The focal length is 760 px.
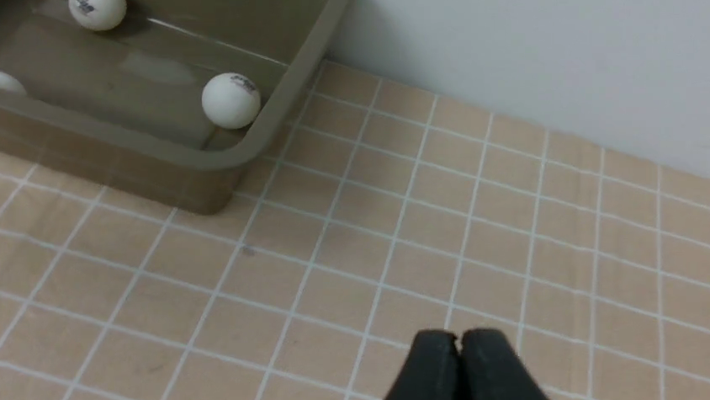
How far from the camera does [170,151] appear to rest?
1.417ft

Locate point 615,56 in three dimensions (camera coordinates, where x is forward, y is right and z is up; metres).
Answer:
(0.553, 0.194, 0.108)

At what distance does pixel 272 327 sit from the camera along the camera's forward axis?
47.1 cm

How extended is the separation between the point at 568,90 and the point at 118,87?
13.41 inches

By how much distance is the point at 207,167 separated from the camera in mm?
429

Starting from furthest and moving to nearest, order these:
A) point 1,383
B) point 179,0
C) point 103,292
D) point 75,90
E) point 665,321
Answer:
point 179,0, point 75,90, point 665,321, point 103,292, point 1,383

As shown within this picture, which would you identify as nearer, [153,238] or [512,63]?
[153,238]

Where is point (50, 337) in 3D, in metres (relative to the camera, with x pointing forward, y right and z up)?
(0.451, -0.169, -0.077)

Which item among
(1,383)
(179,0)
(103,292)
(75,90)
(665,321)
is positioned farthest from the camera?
(179,0)

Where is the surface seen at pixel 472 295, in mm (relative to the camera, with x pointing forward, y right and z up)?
(503, 78, -63)

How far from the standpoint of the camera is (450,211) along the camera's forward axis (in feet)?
1.794

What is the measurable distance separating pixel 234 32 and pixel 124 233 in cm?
20.0

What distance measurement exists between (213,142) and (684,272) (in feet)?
1.161

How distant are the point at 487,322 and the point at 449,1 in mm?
241

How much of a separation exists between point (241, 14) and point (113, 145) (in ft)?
0.702

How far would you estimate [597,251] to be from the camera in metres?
0.540

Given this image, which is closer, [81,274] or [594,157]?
[81,274]

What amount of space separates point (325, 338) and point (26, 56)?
31.6 centimetres

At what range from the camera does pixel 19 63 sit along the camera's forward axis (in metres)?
0.584

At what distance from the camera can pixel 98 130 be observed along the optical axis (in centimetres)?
43.4

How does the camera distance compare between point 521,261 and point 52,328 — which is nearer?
point 52,328

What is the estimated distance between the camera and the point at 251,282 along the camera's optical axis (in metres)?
0.490

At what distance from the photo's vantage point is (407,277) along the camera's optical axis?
506mm
